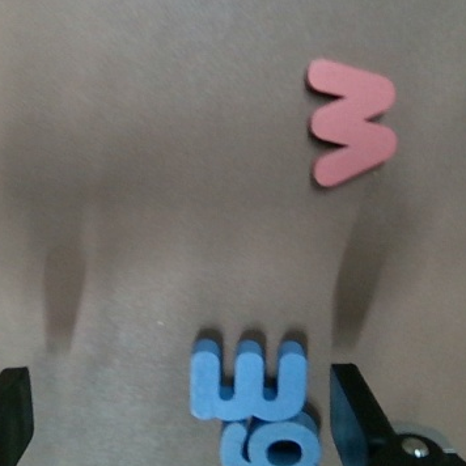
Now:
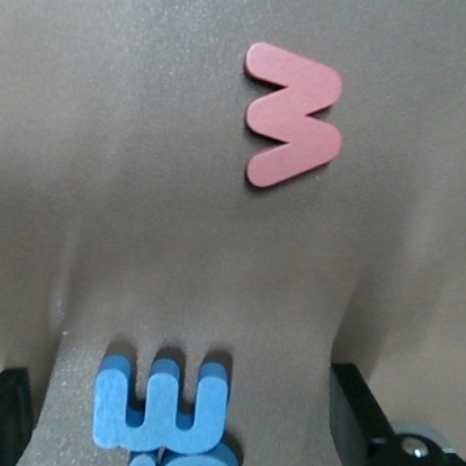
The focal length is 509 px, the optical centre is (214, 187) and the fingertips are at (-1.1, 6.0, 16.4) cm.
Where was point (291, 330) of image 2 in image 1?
[358, 310]
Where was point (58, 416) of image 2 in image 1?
[157, 395]
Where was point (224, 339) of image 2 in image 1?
[299, 320]
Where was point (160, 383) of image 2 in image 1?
[247, 362]
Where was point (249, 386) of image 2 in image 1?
[323, 360]
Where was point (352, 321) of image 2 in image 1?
[413, 298]
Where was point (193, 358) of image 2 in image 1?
[272, 338]
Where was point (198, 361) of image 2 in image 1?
[277, 341]
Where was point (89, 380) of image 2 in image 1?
[183, 362]
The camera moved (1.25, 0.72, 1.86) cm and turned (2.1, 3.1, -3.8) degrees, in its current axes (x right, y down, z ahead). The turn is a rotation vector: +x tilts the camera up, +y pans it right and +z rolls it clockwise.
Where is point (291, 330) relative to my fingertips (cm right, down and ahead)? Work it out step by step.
Match in image 1: (358, 310)
Lens distortion: small
Corrected for the turn = (358, 310) rotated by (-2.1, -3.1, 3.8) degrees = (321, 337)
Parallax in x = 321 - 291 = 30 px
Pixels from centre = 321 - 214 = 107 px
Depth = (focal length * move right - pixels from centre * move ahead) / parallax = (509 * 1.25 - 107 * 1.86) / 30 = (636.25 - 199.02) / 30 = 437.23 / 30 = 14.6 cm
Right of the camera = (x - centre x) * depth / focal length = (291 - 214) * 14.6 / 509 = 2.2 cm
Down from the camera = (y - centre y) * depth / focal length = (330 - 187) * 14.6 / 509 = 4.1 cm
From the fingertips = (right, down, depth) - fingertips = (2.2, 4.1, 14.6) - (-1.1, 6.0, 16.4) = (3.3, -1.9, -1.8) cm
Between the fingers? no
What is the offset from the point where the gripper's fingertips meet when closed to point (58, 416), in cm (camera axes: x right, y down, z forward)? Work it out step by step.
Match in image 1: (157, 395)
Lens distortion: small
Corrected for the turn = (157, 395) rotated by (-2.1, -3.1, 3.8) degrees = (113, 414)
Parallax in x = 113 - 58 = 55 px
Pixels from centre = 113 - 214 = -101 px
Depth = (focal length * move right - pixels from centre * move ahead) / parallax = (509 * 1.25 - (-101) * 1.86) / 55 = (636.25 - (-187.86)) / 55 = 824.11 / 55 = 15.0 cm
Right of the camera = (x - centre x) * depth / focal length = (58 - 214) * 15.0 / 509 = -4.6 cm
Down from the camera = (y - centre y) * depth / focal length = (416 - 187) * 15.0 / 509 = 6.7 cm
From the fingertips = (right, down, depth) - fingertips = (-4.6, 6.7, 15.0) - (-1.1, 6.0, 16.4) = (-3.5, 0.7, -1.4) cm
Between the fingers? maybe
